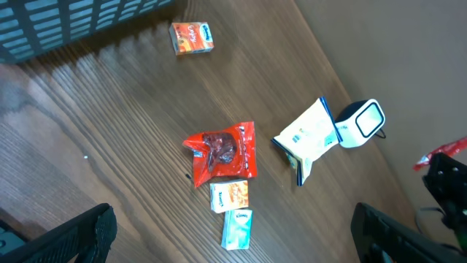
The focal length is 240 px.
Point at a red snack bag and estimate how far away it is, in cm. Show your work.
Location: (224, 148)
Edges: (218, 132), (225, 175)
Span in the image = sqrt((225 - 218)^2 + (175 - 132)^2) = 44 px
Actual span: about 8.5 cm
Depth = focal length * actual span / span in the image = 240 * 8.5 / 44 = 46.4 cm
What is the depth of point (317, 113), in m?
0.61
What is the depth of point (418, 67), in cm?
56.8
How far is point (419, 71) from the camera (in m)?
0.57
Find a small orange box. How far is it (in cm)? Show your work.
Location: (190, 33)
Edges: (171, 39), (210, 35)
Span in the image = sqrt((210 - 171)^2 + (39 - 35)^2) = 39 px
Actual span: about 7.5 cm
Depth = focal length * actual span / span in the image = 240 * 7.5 / 39 = 46.2 cm
